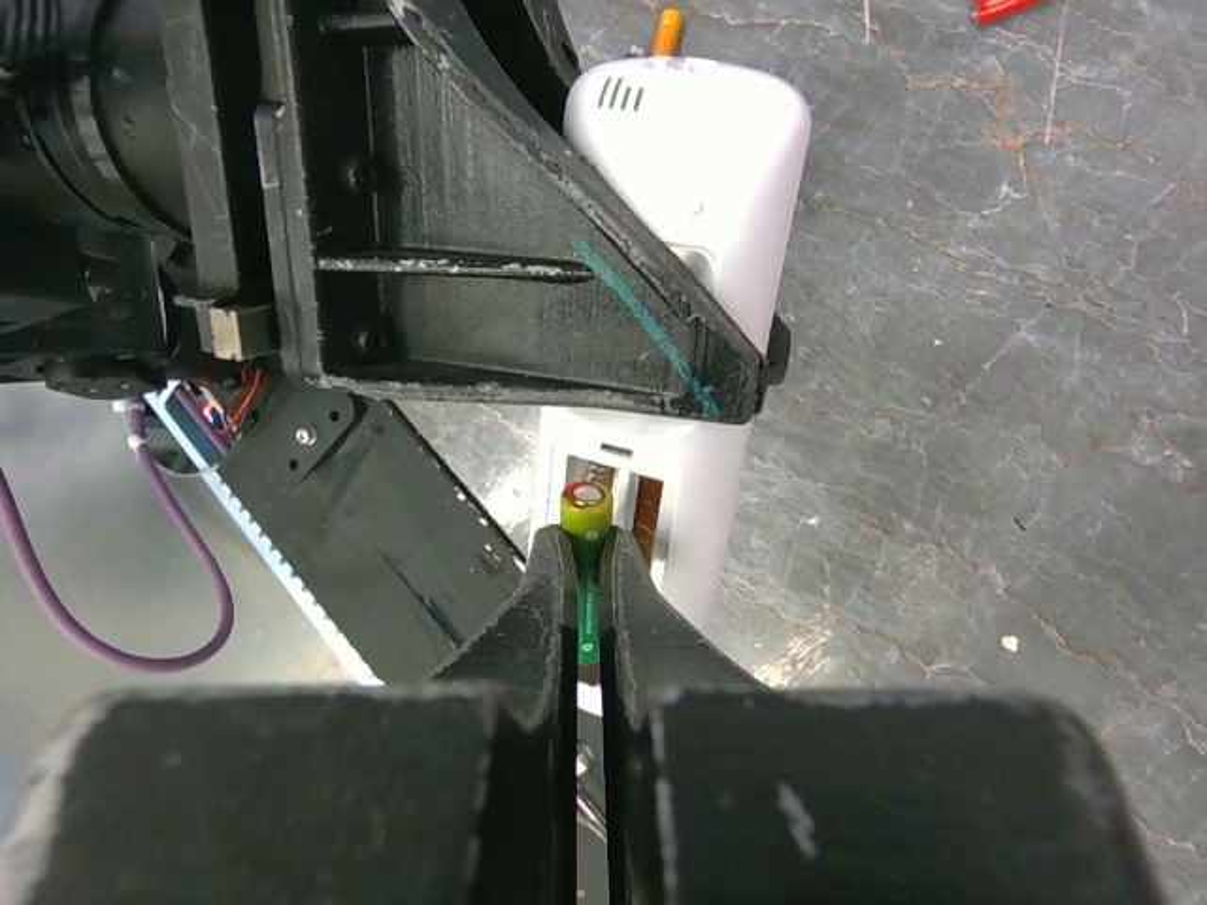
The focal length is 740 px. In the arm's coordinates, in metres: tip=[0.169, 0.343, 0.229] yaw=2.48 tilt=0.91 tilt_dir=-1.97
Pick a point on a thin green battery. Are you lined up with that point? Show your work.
Thin green battery: at (585, 498)
Going straight down, the gripper lands at: (736, 484)
Error right in the picture ~ 0.003 m
Error up in the picture ~ 0.010 m
Picture right, in the arm's axes = (cos(yaw), sin(yaw)) = (cos(2.48), sin(2.48)) = (-0.789, 0.614)
Picture up, in the arm's axes = (-sin(yaw), cos(yaw)) = (-0.614, -0.789)
Move = error right * picture right + error up * picture up = 0.003 * (-0.789, 0.614) + 0.010 * (-0.614, -0.789) = (-0.009, -0.006) m
New position = tip + move = (0.169, 0.343) + (-0.009, -0.006) = (0.160, 0.337) m
Distance to move = sqrt((-0.009)**2 + (-0.006)**2) = 0.011 m
Lined up (within 0.02 m)? 0.011 < 0.02, so yes
